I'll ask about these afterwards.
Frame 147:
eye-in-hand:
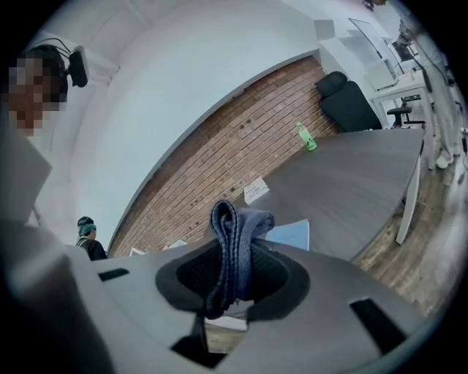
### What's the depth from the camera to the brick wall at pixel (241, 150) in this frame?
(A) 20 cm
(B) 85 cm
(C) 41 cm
B

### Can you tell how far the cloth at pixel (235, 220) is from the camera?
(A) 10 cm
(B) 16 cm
A

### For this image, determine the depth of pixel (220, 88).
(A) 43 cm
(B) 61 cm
B

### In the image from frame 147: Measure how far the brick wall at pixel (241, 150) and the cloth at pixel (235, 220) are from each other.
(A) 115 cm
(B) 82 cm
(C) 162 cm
B

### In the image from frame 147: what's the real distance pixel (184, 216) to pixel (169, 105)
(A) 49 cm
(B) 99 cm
B

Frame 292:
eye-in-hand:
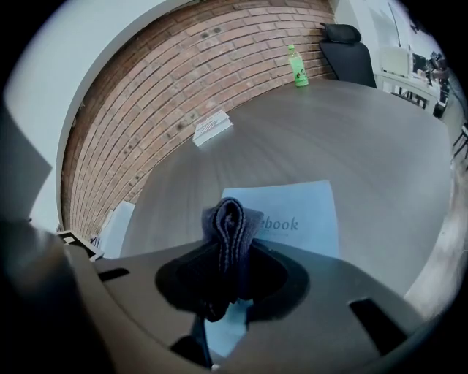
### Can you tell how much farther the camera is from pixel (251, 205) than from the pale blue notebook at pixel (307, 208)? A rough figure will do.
4 cm

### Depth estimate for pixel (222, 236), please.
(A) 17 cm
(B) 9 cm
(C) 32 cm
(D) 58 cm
B

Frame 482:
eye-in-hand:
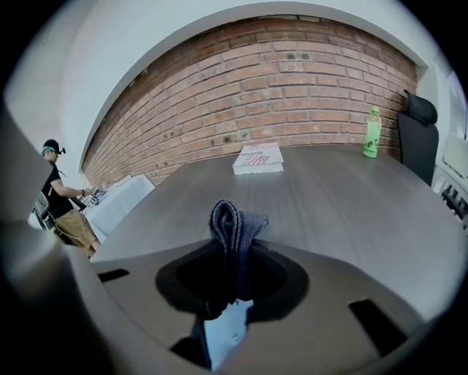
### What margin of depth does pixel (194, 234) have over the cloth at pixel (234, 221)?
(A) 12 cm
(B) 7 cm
A

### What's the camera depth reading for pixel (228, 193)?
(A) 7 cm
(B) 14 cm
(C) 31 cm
C

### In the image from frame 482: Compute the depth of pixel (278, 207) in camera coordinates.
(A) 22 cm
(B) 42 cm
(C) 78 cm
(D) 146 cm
A

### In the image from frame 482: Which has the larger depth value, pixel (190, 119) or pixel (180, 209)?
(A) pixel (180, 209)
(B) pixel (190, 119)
B

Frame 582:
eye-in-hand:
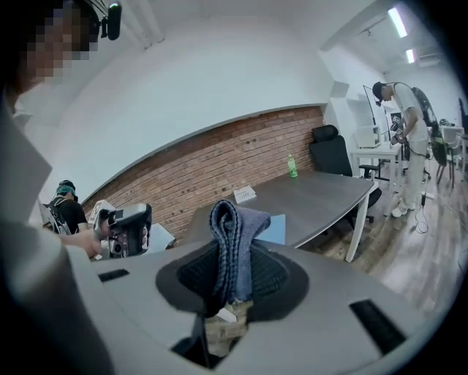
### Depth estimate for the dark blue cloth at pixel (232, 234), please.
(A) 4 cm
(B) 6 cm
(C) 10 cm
C

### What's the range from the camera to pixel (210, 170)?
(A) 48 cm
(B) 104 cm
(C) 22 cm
B

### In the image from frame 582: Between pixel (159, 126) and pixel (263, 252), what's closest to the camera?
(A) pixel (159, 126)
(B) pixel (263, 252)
B

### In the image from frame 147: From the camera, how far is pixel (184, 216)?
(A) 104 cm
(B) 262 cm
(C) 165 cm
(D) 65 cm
A

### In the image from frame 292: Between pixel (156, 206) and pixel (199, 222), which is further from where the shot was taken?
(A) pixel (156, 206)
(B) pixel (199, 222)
A

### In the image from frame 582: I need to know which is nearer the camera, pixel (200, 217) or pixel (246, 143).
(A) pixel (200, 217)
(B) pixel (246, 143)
A

